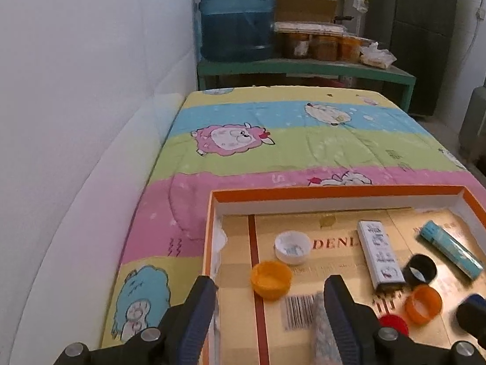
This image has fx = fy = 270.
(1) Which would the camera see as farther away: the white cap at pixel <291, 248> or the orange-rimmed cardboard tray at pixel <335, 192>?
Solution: The orange-rimmed cardboard tray.
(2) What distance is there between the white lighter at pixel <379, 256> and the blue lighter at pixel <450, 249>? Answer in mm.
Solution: 86 millimeters.
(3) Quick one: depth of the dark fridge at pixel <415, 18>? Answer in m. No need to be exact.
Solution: 1.35 meters.
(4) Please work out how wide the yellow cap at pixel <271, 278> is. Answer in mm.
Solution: 31 millimeters.
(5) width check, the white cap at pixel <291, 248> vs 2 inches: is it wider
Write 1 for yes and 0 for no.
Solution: 0
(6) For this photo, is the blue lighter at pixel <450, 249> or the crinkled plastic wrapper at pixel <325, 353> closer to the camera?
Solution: The crinkled plastic wrapper.
